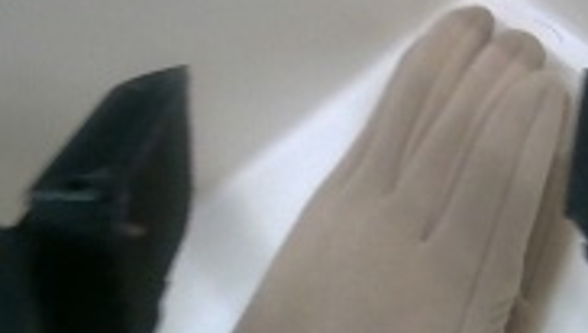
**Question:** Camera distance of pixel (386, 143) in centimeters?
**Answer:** 25.4

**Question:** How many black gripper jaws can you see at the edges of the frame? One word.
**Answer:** Two

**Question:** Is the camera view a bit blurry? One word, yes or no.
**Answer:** Yes

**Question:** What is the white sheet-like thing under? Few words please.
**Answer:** Under the beige glove

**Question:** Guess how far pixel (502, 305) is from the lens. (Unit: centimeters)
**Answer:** 21.7

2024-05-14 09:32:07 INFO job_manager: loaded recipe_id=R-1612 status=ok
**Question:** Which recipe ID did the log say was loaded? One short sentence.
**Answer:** The loaded recipe ID is R-1612.

